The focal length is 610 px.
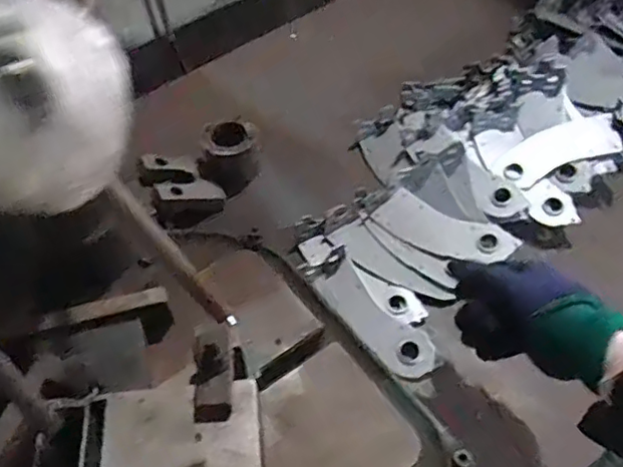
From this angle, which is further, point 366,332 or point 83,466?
point 366,332

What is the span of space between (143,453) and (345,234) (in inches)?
15.61

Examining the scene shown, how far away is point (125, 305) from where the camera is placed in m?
0.619

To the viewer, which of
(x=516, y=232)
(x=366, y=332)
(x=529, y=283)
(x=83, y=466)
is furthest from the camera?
(x=516, y=232)

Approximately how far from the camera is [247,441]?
19.18 inches

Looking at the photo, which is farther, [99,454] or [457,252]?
[457,252]

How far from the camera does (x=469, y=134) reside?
84.5 centimetres

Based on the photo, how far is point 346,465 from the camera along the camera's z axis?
56.7cm

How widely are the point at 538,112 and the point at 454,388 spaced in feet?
1.326

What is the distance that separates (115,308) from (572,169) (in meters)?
0.572

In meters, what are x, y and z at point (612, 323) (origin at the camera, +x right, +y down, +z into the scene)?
(0.232, 0.070, 0.490)

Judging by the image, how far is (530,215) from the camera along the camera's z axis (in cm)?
77.0

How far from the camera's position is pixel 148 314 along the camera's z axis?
0.620 metres

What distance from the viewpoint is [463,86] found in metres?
0.876

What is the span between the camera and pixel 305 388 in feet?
1.954

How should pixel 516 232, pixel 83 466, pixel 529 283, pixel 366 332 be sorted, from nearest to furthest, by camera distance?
pixel 83 466 < pixel 529 283 < pixel 366 332 < pixel 516 232

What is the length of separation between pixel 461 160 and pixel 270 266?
292mm

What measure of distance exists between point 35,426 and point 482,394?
0.439 metres

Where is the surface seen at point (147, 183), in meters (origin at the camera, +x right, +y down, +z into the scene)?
(-0.215, -0.065, 0.793)

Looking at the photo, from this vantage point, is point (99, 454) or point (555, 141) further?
point (555, 141)

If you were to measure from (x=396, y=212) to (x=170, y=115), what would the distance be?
1.236 ft

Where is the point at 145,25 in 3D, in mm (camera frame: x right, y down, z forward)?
(-369, -464, 1343)

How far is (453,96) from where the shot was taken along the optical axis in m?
0.866
